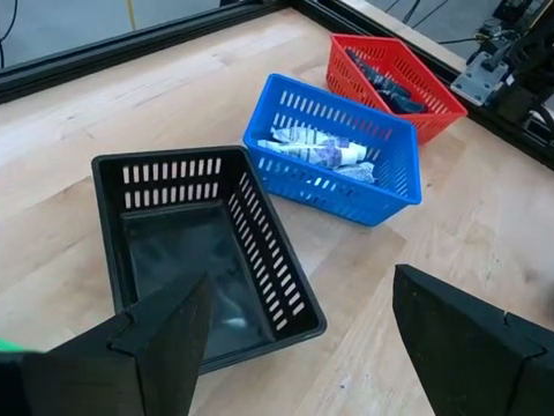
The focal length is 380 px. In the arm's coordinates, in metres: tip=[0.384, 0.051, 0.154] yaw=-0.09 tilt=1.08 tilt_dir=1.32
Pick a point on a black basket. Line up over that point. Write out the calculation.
Black basket: pixel (201, 260)
Where the gripper would land: (207, 408)
Offset right in the picture: about -0.016 m
Offset up in the picture: about 0.099 m
Picture right, in the arm's axes = (cos(yaw), sin(yaw)) = (cos(-0.09), sin(-0.09)) = (0.996, -0.090)
Picture up, in the arm's axes = (-sin(yaw), cos(yaw)) = (0.090, 0.996)
Move = offset right * picture right + offset up * picture up = -0.016 * (0.996, -0.090) + 0.099 * (0.090, 0.996) = (-0.007, 0.100) m
Goal = tip + move = (0.384, 0.051) + (-0.007, 0.100) = (0.377, 0.151) m
Length of the move = sqrt((-0.007)^2 + 0.100^2) = 0.100 m
Lined up to begin with (within 0.02 m)? 0.100 >= 0.02, so no
